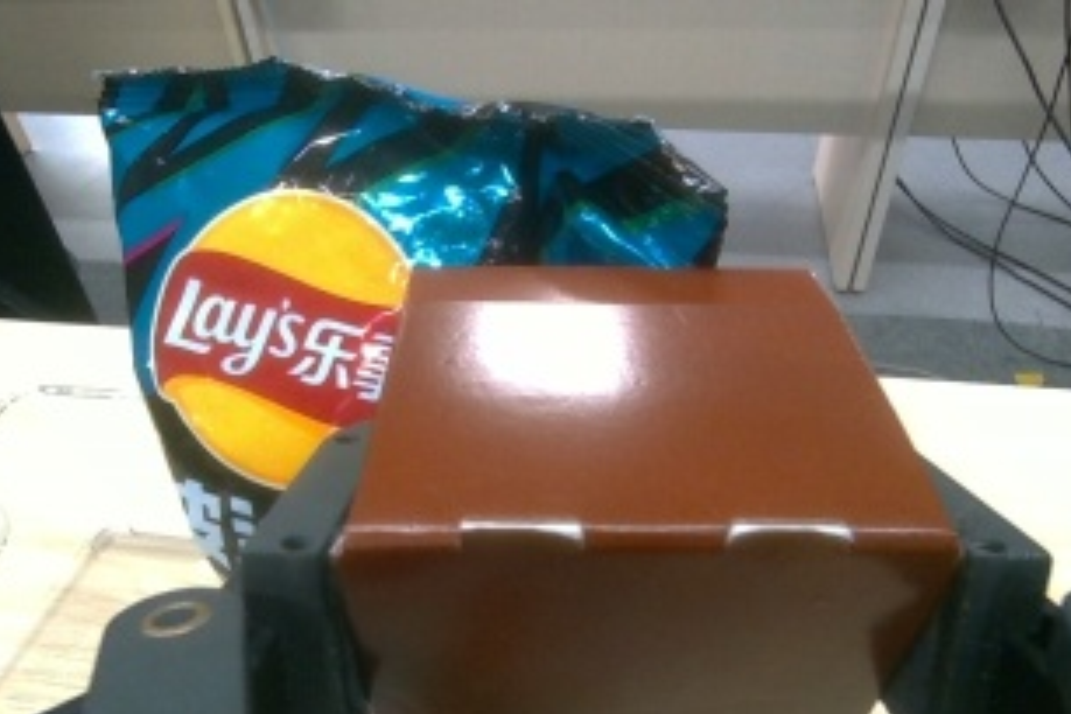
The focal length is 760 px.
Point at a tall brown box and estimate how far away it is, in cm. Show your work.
Position in the image: (652, 547)
Edge pixels: (341, 554), (957, 554)
Span in pixels = 957 - 341 = 616 px
Physical span ≈ 5.5 cm
Distance = focal length × physical span / span in pixels = 760 × 5.5 / 616 = 6.8 cm
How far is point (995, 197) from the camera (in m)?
1.80
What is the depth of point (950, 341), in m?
1.45
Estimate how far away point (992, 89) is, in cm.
125.7
